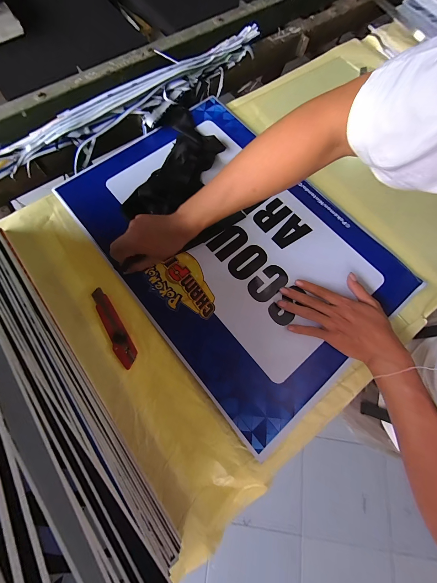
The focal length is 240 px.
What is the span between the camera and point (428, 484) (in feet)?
1.091

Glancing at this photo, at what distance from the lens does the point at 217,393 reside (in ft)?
1.242

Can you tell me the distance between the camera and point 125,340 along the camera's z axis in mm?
394

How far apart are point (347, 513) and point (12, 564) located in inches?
59.15

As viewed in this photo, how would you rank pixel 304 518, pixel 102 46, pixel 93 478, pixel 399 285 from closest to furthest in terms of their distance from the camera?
pixel 93 478
pixel 399 285
pixel 102 46
pixel 304 518

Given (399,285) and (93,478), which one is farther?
(399,285)

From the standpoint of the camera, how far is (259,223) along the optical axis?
1.552 feet

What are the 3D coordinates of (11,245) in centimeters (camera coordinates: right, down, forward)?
(-39.1, -8.7, 41.5)

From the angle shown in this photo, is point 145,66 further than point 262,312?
Yes

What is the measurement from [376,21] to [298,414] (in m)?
1.066

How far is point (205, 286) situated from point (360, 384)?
30.0cm

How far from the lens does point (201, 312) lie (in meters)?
0.412

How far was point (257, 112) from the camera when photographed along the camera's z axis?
0.566 metres

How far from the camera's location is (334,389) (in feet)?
1.318

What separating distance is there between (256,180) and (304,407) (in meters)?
0.348

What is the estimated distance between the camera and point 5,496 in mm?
134

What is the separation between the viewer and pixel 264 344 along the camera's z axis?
1.335ft

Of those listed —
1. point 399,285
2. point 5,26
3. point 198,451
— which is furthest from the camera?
point 5,26

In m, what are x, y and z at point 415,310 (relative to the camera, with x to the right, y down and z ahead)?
(0.350, 0.032, 0.452)

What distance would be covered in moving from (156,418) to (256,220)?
0.393 m

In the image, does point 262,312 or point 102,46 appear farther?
point 102,46

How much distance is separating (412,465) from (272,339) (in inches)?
9.42

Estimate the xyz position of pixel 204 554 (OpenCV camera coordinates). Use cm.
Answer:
(-2.0, 35.3, 33.0)
